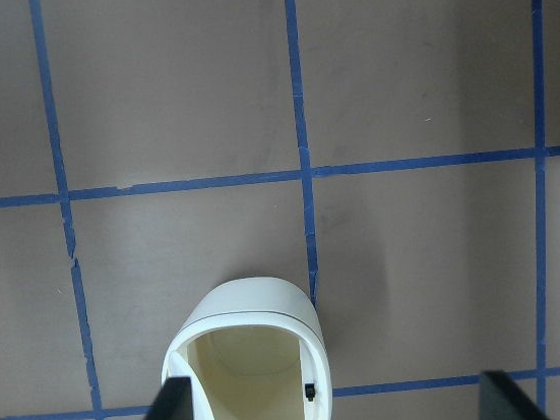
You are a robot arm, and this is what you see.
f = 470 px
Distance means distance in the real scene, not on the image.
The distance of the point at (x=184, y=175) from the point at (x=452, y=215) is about 27.0 centimetres.
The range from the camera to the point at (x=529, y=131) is 44.8 centimetres.
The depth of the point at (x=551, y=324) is 47.8 centimetres.
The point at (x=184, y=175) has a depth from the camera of 46.7 centimetres.
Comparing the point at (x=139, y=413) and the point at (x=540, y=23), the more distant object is the point at (x=139, y=413).
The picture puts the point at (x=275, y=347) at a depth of 48.4 centimetres.
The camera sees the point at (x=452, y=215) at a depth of 46.3 centimetres.
